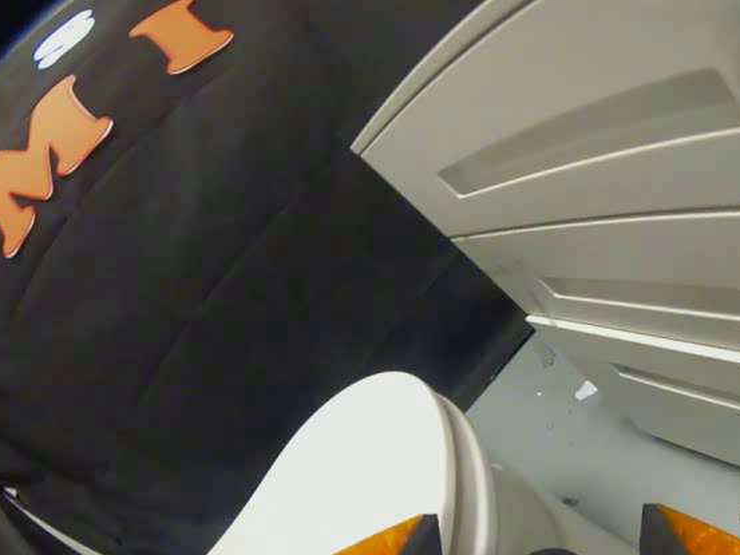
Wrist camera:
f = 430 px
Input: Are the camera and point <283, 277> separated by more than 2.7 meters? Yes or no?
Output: no
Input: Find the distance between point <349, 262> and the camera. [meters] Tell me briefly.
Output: From where the picture was taken, point <349, 262> is about 1.231 meters away.
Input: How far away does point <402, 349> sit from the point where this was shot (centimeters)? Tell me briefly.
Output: Measured from the camera, point <402, 349> is 138.2 centimeters away.
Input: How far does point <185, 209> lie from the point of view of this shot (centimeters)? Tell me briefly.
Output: Looking through the camera, point <185, 209> is about 103.6 centimeters away.
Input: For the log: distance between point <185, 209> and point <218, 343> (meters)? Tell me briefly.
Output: The distance of point <185, 209> from point <218, 343> is about 0.427 meters.
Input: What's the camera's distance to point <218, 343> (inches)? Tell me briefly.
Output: In camera coordinates, point <218, 343> has a depth of 46.2 inches.
